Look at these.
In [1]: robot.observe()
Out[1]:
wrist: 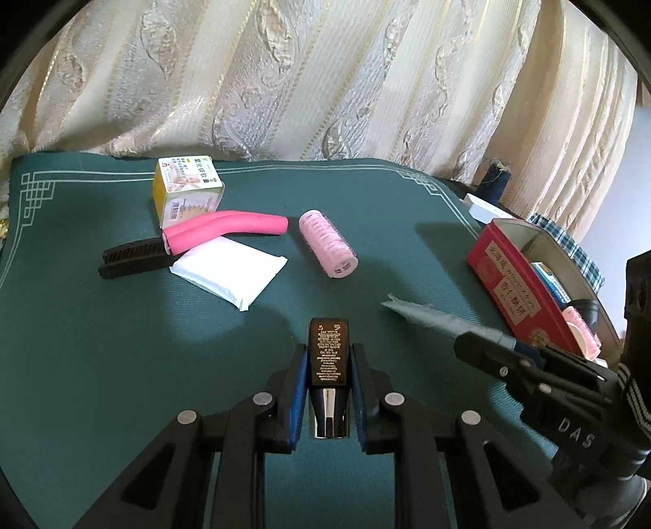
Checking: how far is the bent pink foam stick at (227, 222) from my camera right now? 0.195 meters
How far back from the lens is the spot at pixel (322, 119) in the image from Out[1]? 0.304 meters
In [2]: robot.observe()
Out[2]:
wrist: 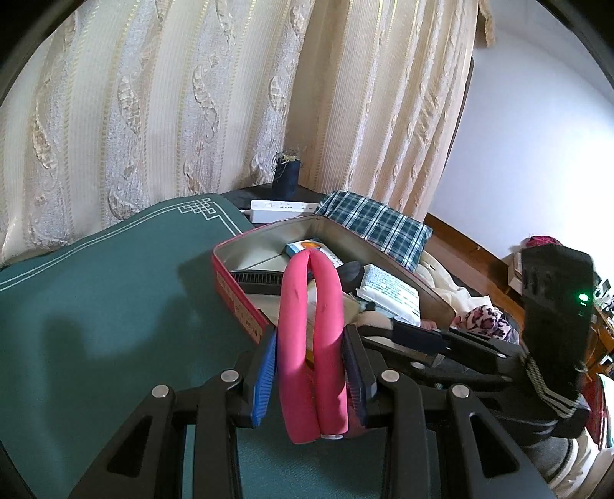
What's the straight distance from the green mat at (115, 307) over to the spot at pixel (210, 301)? 0.132 meters
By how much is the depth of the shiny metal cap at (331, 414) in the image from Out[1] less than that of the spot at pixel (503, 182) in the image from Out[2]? 1.554 meters
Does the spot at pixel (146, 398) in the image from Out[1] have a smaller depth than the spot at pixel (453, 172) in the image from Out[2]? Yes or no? yes
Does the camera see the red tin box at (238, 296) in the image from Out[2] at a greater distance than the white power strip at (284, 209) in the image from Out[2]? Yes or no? no
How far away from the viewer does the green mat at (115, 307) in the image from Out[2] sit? 0.218 meters
